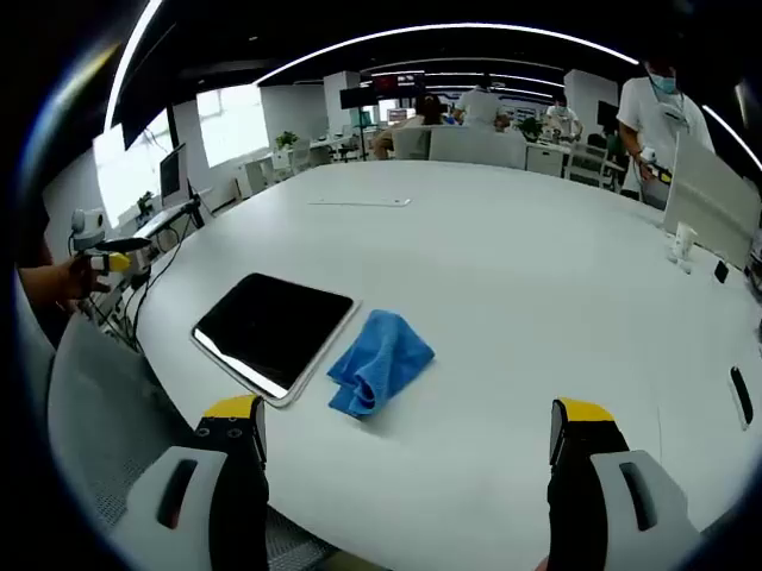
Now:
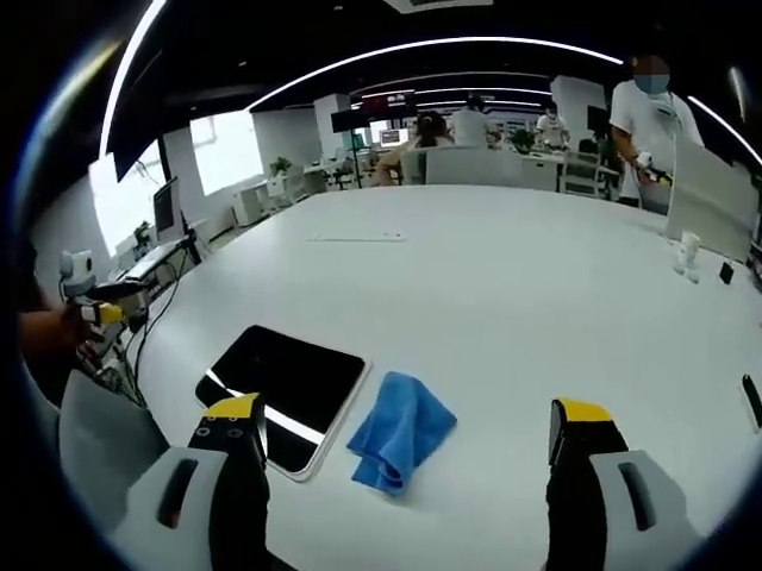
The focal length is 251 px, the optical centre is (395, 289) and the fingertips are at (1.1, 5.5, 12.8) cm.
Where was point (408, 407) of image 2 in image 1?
[387, 339]
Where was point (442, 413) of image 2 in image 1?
[420, 347]
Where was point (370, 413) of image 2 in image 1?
[352, 345]
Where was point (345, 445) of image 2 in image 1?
[326, 373]
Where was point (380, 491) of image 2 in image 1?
[355, 419]
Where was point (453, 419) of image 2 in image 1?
[431, 353]
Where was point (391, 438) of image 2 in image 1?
[368, 364]
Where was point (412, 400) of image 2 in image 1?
[392, 333]
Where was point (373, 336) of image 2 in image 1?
[367, 284]
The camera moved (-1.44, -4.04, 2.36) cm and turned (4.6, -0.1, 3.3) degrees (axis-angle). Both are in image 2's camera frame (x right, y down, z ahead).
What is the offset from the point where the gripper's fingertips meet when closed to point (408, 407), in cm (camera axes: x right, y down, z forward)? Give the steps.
Match in image 1: (387, 339)
Lens distortion: too large to triangulate
Estimated depth ≈ 20.2 cm
Right of the camera ≈ 1.2 cm
Down from the camera ≈ 10.3 cm
Offset = (right, down, depth) - fingertips = (1.2, 10.3, 20.2) - (1.1, 5.5, 12.8) = (0.1, 4.8, 7.4) cm
Between the fingers? no
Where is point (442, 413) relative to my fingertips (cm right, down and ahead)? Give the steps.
Match in image 1: (420, 347)
Lens distortion: too large to triangulate
Estimated depth ≈ 20.4 cm
Right of the camera ≈ 4.3 cm
Down from the camera ≈ 11.2 cm
Offset = (right, down, depth) - fingertips = (4.3, 11.2, 20.4) - (1.1, 5.5, 12.8) = (3.2, 5.7, 7.6) cm
Between the fingers? no
